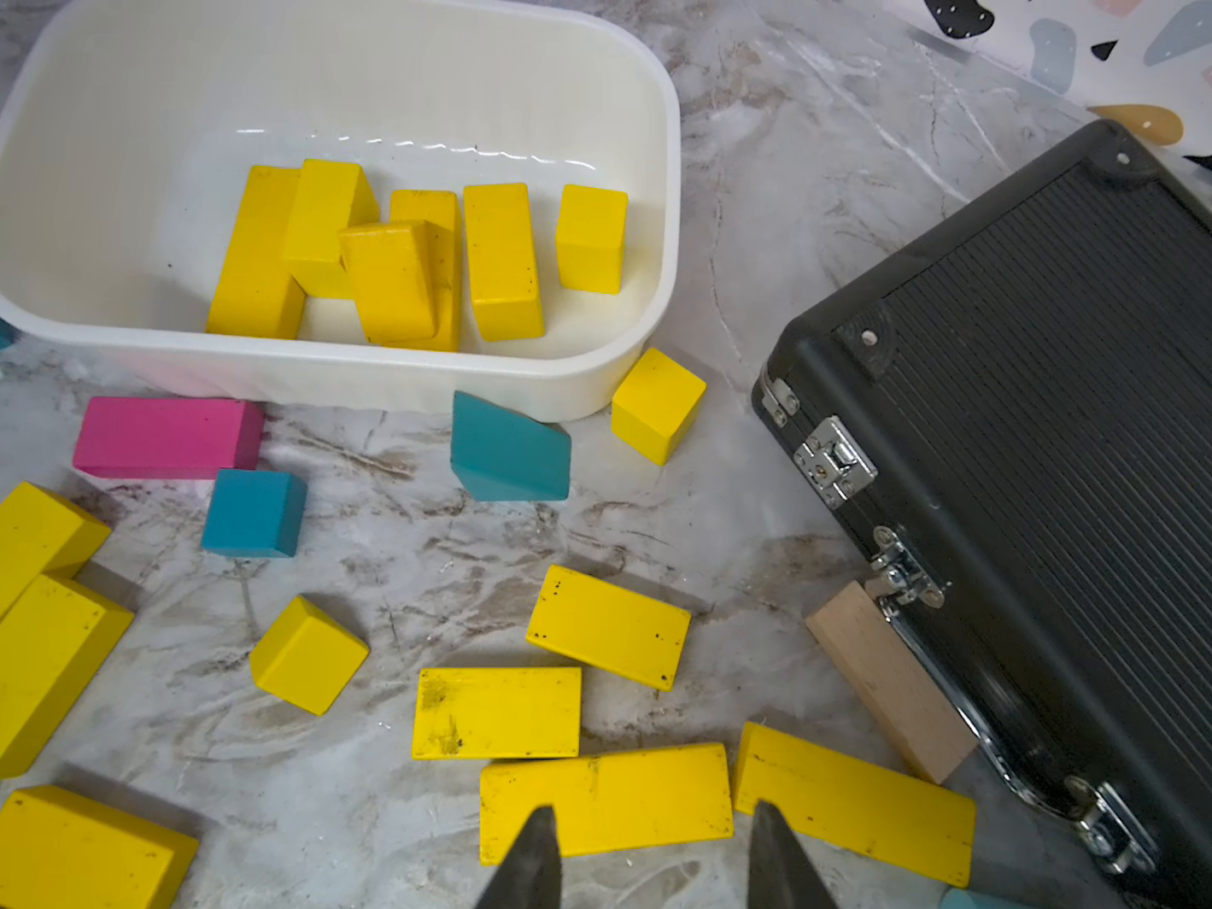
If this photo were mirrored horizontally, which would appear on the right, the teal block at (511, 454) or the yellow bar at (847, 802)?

the teal block

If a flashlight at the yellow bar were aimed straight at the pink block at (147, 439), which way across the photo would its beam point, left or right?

left

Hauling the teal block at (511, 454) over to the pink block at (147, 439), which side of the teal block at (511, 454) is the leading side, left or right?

left

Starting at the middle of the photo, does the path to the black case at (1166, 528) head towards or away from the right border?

towards

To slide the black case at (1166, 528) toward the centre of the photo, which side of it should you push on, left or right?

right

